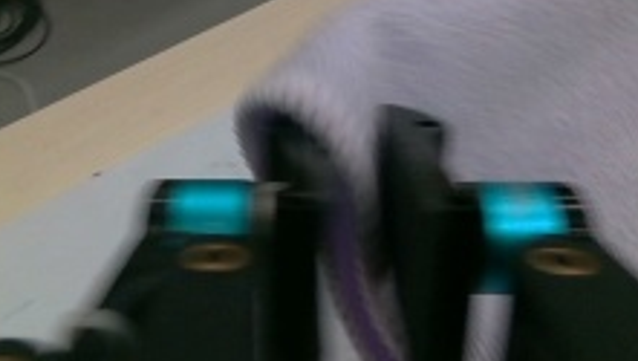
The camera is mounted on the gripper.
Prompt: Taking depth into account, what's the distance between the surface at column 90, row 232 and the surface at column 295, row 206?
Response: Approx. 232 mm.

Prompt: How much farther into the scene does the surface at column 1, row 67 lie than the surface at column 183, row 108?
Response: Approx. 931 mm.

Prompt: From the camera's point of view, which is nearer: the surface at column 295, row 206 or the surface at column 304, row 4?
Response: The surface at column 295, row 206.

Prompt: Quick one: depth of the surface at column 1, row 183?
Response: Approx. 319 mm.

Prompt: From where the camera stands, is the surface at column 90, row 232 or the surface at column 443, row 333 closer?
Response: The surface at column 443, row 333.

